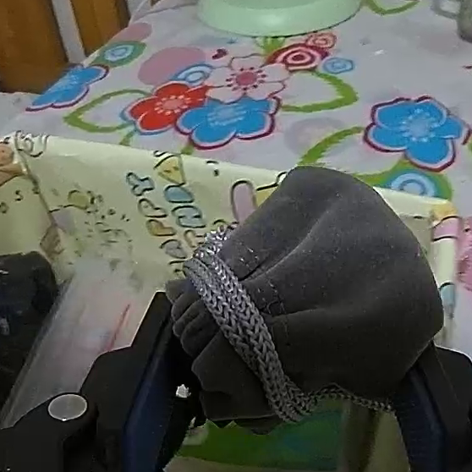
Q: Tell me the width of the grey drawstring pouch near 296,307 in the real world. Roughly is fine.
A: 5 centimetres
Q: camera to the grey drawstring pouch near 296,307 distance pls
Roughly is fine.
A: 10 centimetres
